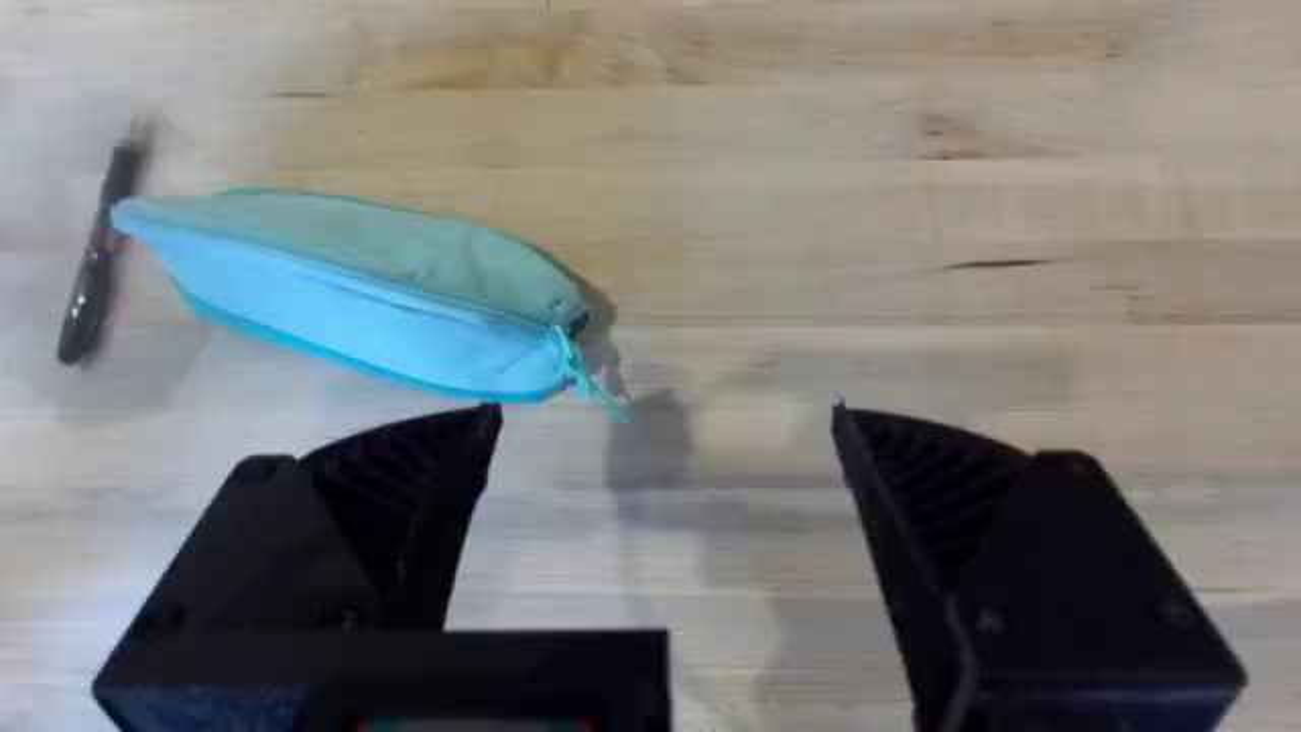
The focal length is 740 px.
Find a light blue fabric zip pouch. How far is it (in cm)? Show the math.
Location: (399, 291)
Edges: (112, 212), (572, 340)
Apparent size = sqrt((572 - 112)^2 + (340 - 212)^2) = 477 px
Real size ≈ 21.7 cm
Depth = focal length * real size / apparent size = 740 * 21.7 / 477 = 33.7 cm
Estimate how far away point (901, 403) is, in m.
0.401
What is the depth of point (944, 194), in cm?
40.7
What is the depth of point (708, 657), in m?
0.399
